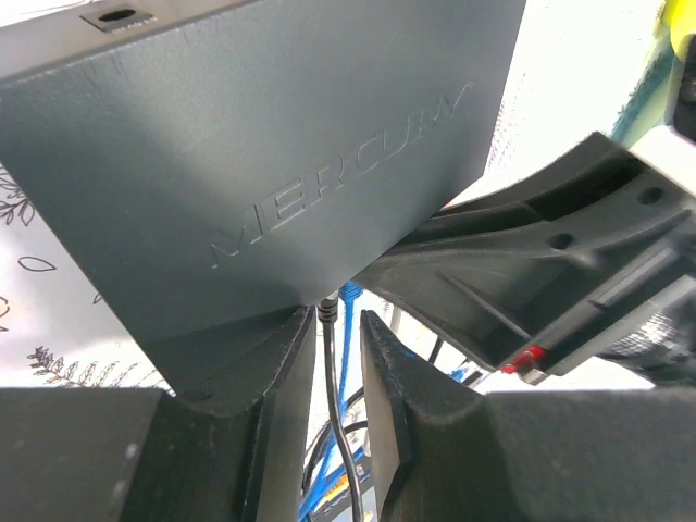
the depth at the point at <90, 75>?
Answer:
Its depth is about 2.7 inches.
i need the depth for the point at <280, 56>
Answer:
That's 3.5 inches.
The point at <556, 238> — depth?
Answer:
I'd say 6.3 inches.
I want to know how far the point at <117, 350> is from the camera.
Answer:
That's 5.2 inches.
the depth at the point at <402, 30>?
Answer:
4.4 inches.
